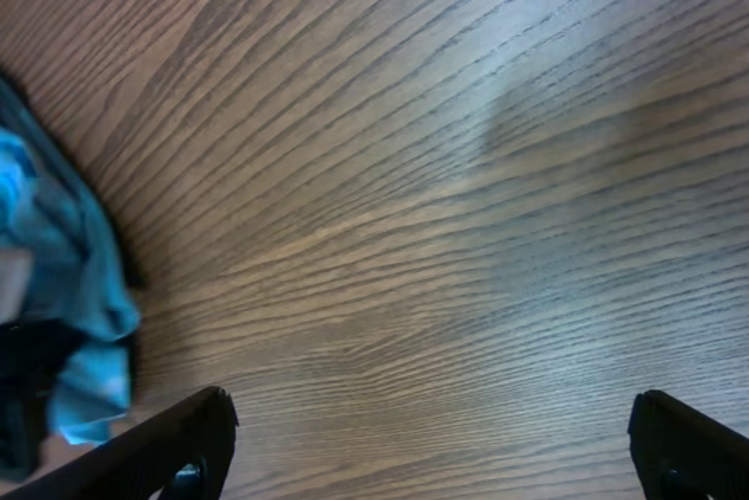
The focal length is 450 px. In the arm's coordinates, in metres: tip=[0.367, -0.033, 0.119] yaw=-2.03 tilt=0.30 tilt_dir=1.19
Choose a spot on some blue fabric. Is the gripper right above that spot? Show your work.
Blue fabric: pixel (49, 217)
Going straight down, the gripper lands at: (516, 208)
Gap right in the image: about -0.277 m
Gap up in the image: about -0.030 m
Image right, in the arm's axes = (cos(yaw), sin(yaw)) = (cos(-2.03), sin(-2.03)) = (-0.443, -0.896)
Image up, in the arm's axes = (-sin(yaw), cos(yaw)) = (0.896, -0.443)
Move = gap right * image right + gap up * image up = -0.277 * (-0.443, -0.896) + (-0.030) * (0.896, -0.443) = (0.096, 0.261) m
New position = tip + move = (0.367, -0.033) + (0.096, 0.261) = (0.463, 0.228) m
Length of the move = sqrt(0.096^2 + 0.261^2) = 0.278 m
Lined up (within 0.02 m)? 0.278 >= 0.02, so no
